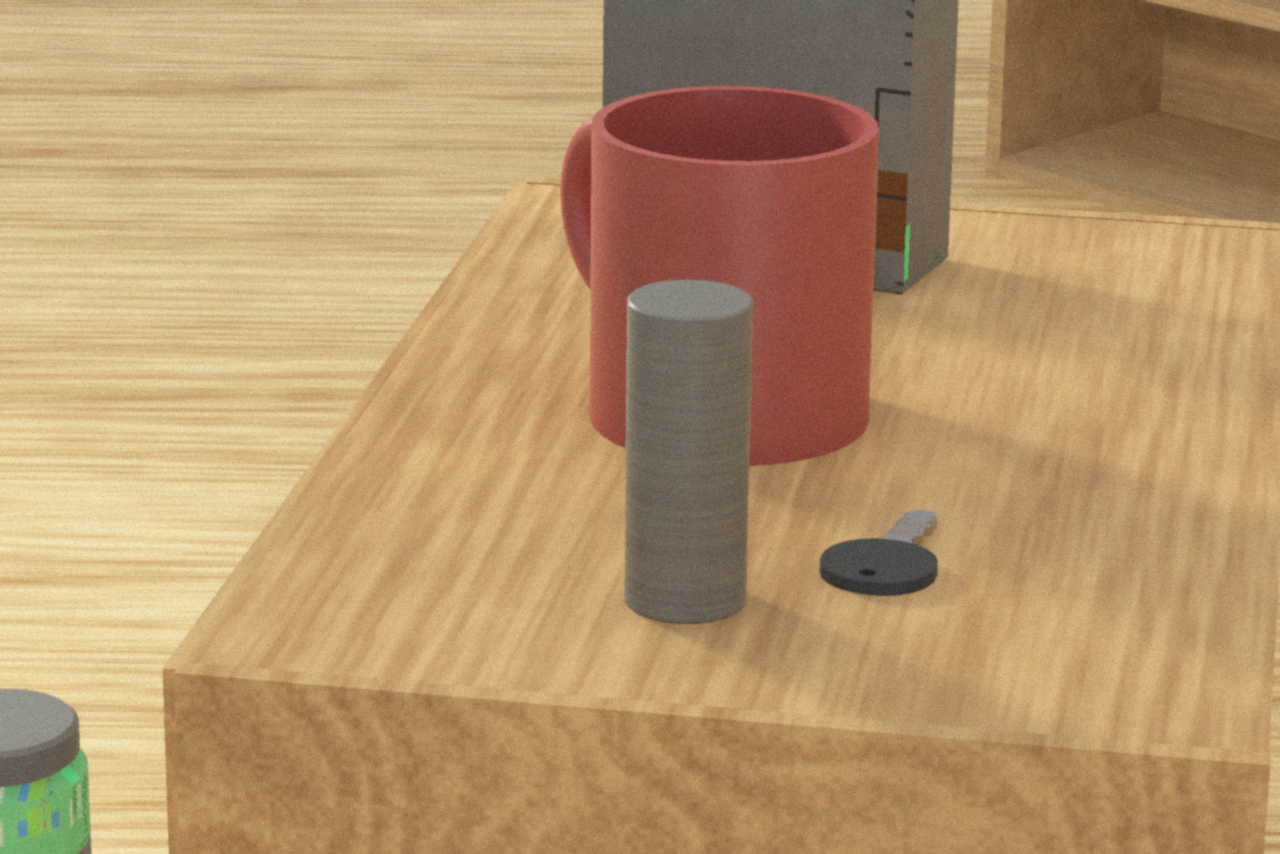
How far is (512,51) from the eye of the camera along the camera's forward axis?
2.89 meters

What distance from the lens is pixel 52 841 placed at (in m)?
1.49

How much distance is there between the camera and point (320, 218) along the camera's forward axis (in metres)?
2.49

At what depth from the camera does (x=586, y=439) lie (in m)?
0.96

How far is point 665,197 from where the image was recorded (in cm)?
92.8

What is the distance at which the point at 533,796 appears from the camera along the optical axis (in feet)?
2.69

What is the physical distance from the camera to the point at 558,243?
1.11 meters

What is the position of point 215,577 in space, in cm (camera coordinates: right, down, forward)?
(-21.1, 7.5, 192.8)

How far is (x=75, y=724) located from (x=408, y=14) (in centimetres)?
155.6

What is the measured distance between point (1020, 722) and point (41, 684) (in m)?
1.06

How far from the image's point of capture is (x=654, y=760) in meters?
0.81

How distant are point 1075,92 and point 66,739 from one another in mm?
1309

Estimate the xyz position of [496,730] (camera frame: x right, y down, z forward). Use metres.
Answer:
(-0.030, 0.064, 0.817)

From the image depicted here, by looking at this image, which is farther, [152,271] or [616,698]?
[152,271]

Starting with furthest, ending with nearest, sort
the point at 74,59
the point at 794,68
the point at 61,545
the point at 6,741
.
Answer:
the point at 74,59 → the point at 61,545 → the point at 6,741 → the point at 794,68

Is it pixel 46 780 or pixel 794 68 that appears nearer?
pixel 794 68

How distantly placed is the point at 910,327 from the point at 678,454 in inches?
8.60

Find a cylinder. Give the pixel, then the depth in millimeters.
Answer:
[687,450], 840 millimeters
